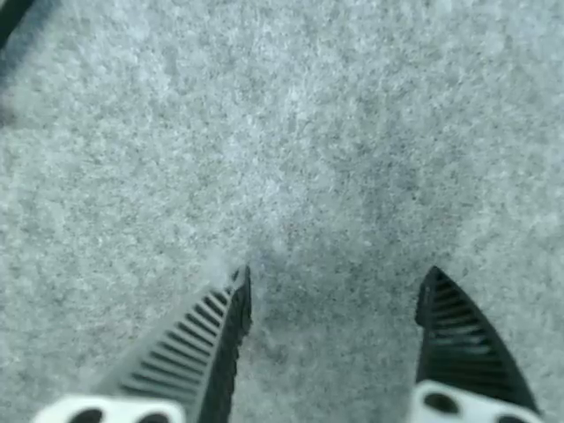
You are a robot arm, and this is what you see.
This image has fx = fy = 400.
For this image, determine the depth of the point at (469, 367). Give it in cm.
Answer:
~7.9 cm.
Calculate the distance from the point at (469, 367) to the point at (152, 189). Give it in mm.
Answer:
~106 mm.
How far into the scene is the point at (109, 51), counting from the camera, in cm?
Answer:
~12.2 cm.
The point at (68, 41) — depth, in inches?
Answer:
~4.7 in.
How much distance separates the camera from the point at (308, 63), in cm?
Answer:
~13.2 cm.
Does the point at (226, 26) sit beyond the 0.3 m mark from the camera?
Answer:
No.
